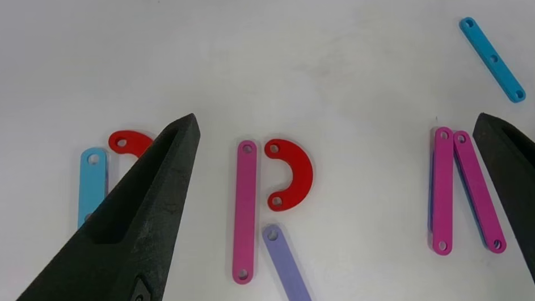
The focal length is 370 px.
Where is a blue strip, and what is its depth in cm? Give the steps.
Position in the image: (510, 86)
Endpoints: (463, 18), (520, 100)
Apparent size = sqrt((520 - 463)^2 + (100 - 18)^2) = 100 px
Physical size: about 11.9 cm
Depth = focal length * physical size / apparent size = 370 * 11.9 / 100 = 44.0 cm
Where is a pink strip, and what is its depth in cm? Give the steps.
Position in the image: (472, 176)
Endpoints: (457, 132), (498, 252)
Apparent size = sqrt((498 - 457)^2 + (252 - 132)^2) = 127 px
Physical size: about 12.8 cm
Depth = focal length * physical size / apparent size = 370 * 12.8 / 127 = 37.3 cm
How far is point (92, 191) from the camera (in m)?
0.307
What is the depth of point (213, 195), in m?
0.337
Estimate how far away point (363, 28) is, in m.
0.414
